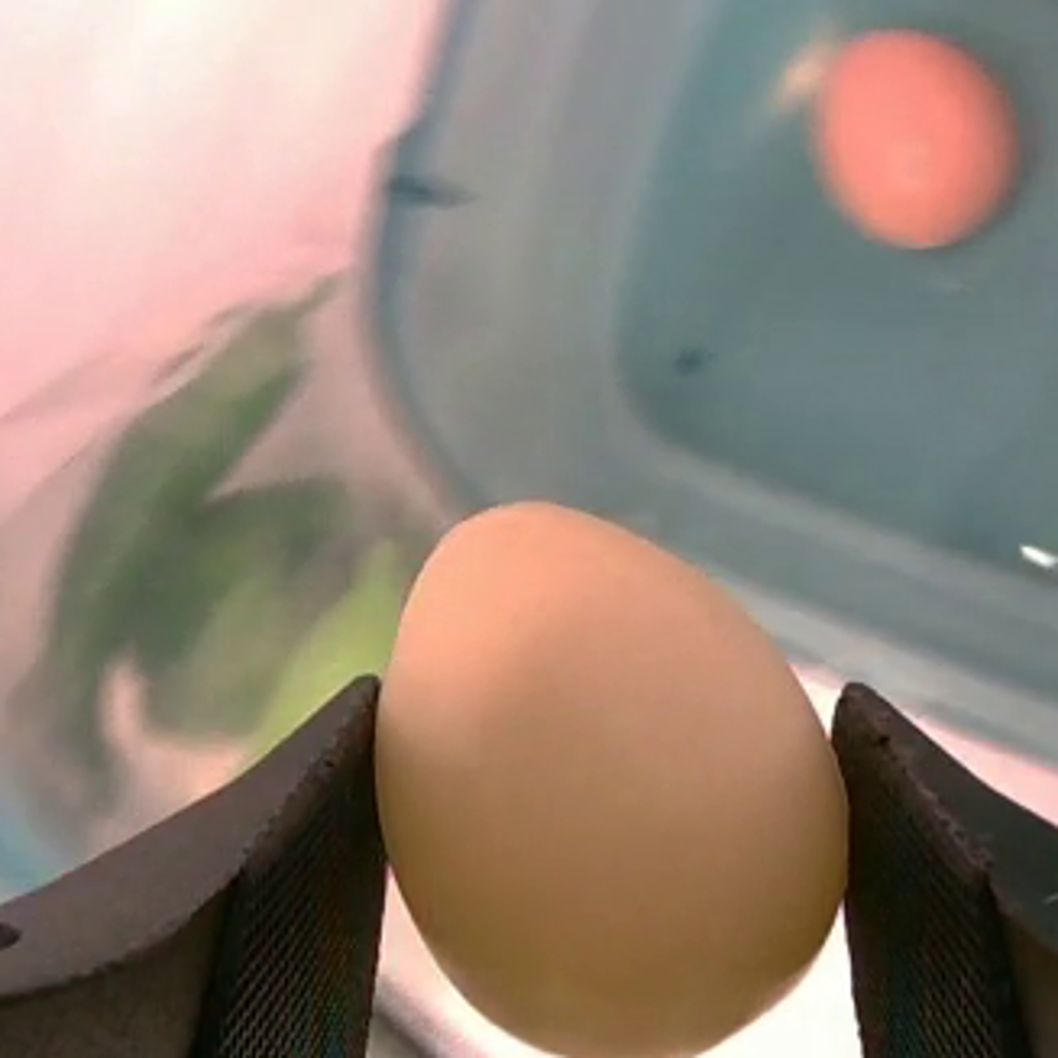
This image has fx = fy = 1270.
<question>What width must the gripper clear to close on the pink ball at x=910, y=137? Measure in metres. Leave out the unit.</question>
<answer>0.05</answer>
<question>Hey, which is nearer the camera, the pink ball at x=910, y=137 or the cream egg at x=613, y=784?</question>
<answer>cream egg</answer>
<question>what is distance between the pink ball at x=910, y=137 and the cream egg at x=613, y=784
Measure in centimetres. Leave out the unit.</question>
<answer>25</answer>
